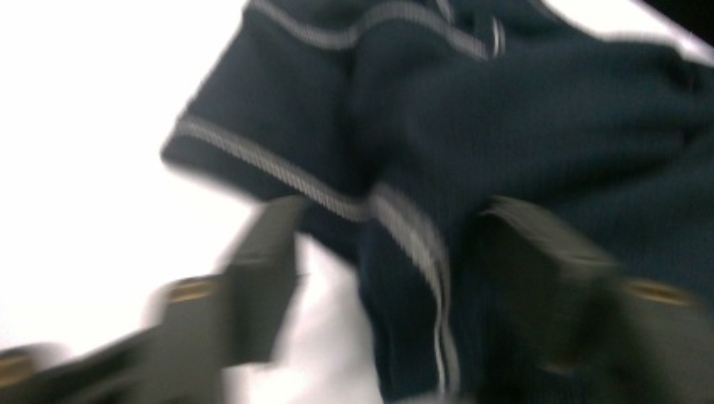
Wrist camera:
**Question:** The spot at pixel (342, 297) or the spot at pixel (91, 115): which one is nearer the camera?
**Answer:** Comparing how far the spot at pixel (342, 297) and the spot at pixel (91, 115) are from the camera, the nearer is the spot at pixel (342, 297).

**Question:** Give me the depth of the spot at pixel (169, 209).
**Answer:** Looking through the camera, the spot at pixel (169, 209) is about 6.3 in away.

**Question:** The spot at pixel (332, 281) is how far from the camera?
**Answer:** The camera is separated from the spot at pixel (332, 281) by 6.2 in.

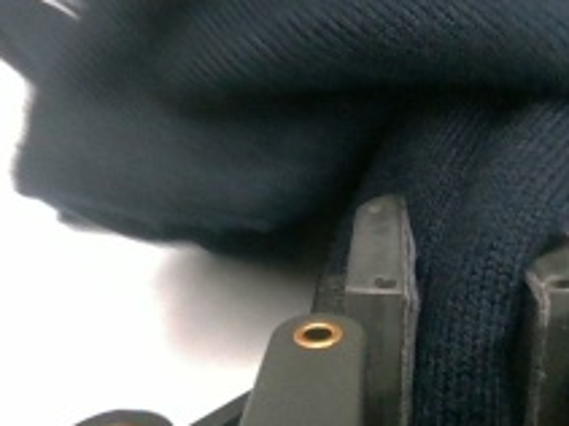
**Question:** The spot at pixel (438, 214) or the spot at pixel (36, 165): which one is nearer the camera?
**Answer:** Comparing how far the spot at pixel (438, 214) and the spot at pixel (36, 165) are from the camera, the nearer is the spot at pixel (438, 214).

**Question:** Give me the depth of the spot at pixel (36, 376).
**Answer:** Looking through the camera, the spot at pixel (36, 376) is about 6.0 in away.

**Question:** The spot at pixel (260, 114) is how far from the camera?
**Answer:** The camera is separated from the spot at pixel (260, 114) by 4.2 in.

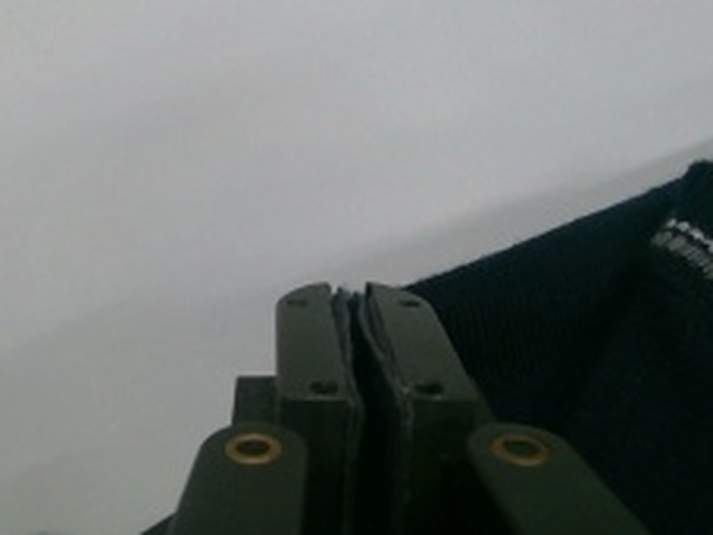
**Question:** The spot at pixel (189, 258) or the spot at pixel (426, 154): which one is nearer the camera?
**Answer:** Comparing how far the spot at pixel (189, 258) and the spot at pixel (426, 154) are from the camera, the nearer is the spot at pixel (189, 258).

**Question:** Give me the depth of the spot at pixel (436, 351).
**Answer:** Looking through the camera, the spot at pixel (436, 351) is about 3.5 in away.

**Question:** The spot at pixel (242, 82) is how far from the camera?
**Answer:** The camera is separated from the spot at pixel (242, 82) by 7.7 in.

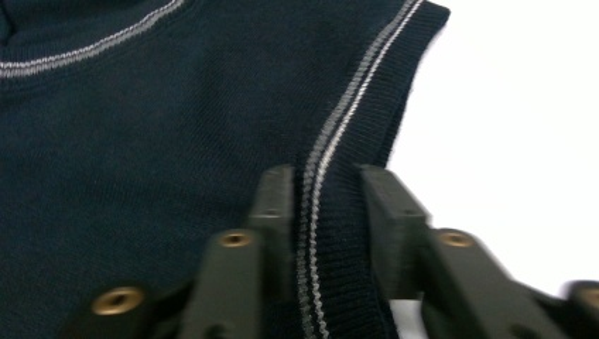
**Question:** The spot at pixel (338, 213) or the spot at pixel (486, 232): which one is nearer the camera?
**Answer:** Comparing how far the spot at pixel (338, 213) and the spot at pixel (486, 232) are from the camera, the nearer is the spot at pixel (338, 213).

**Question:** Give me the depth of the spot at pixel (304, 117).
**Answer:** Looking through the camera, the spot at pixel (304, 117) is about 4.3 in away.

**Question:** The spot at pixel (89, 218) is how far from the camera?
**Answer:** The camera is separated from the spot at pixel (89, 218) by 3.7 in.

